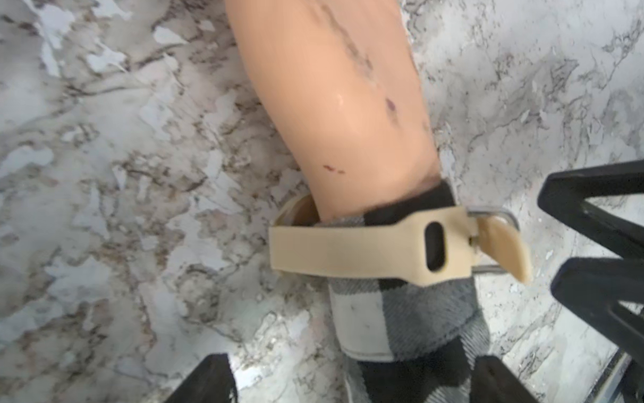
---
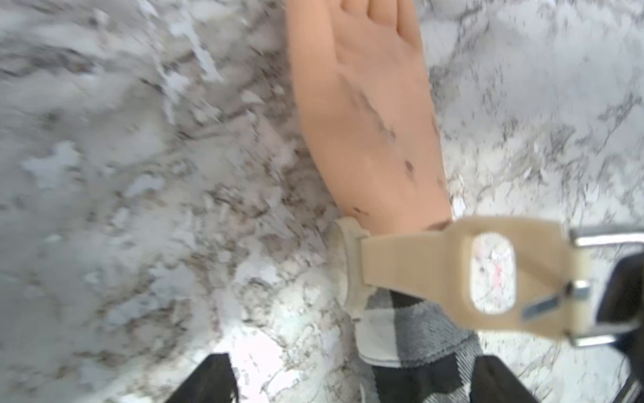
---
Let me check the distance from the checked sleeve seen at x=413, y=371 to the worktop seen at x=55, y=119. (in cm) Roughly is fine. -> 15
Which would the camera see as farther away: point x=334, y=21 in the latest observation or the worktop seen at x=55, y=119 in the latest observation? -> point x=334, y=21 in the latest observation
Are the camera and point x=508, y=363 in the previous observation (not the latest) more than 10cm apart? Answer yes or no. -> yes
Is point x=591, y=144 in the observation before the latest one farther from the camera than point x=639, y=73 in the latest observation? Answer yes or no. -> no
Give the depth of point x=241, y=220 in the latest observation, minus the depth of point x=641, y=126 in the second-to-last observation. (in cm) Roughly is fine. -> -13
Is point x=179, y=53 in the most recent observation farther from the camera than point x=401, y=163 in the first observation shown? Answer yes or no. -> yes
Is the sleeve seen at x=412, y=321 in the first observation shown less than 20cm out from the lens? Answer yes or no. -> yes
